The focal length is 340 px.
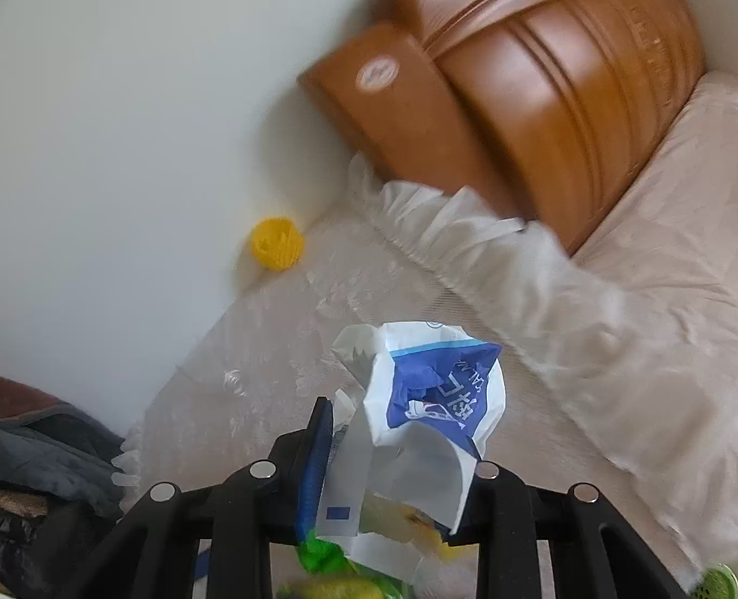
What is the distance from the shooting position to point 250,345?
421mm

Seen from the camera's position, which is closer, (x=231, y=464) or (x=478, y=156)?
(x=231, y=464)

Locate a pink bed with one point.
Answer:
(701,292)

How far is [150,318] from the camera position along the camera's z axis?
0.468 metres

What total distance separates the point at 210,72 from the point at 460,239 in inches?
15.21

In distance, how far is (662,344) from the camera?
15.0cm

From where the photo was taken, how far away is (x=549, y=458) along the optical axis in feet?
0.577

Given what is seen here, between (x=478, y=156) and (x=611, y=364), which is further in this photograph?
(x=478, y=156)

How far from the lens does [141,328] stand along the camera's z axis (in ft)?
1.533

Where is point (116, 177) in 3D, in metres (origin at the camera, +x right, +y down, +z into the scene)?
(-0.350, -0.178, 0.347)

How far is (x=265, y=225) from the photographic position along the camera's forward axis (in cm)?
46.8

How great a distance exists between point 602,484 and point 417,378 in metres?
0.161

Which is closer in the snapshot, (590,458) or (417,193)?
(590,458)

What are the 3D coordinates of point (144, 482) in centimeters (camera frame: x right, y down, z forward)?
(-38.4, 30.0, 41.1)

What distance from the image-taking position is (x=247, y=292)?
20.07 inches

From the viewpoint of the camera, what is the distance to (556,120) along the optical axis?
394mm

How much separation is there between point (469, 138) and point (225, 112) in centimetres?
32.9

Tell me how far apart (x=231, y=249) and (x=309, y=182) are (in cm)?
15.4
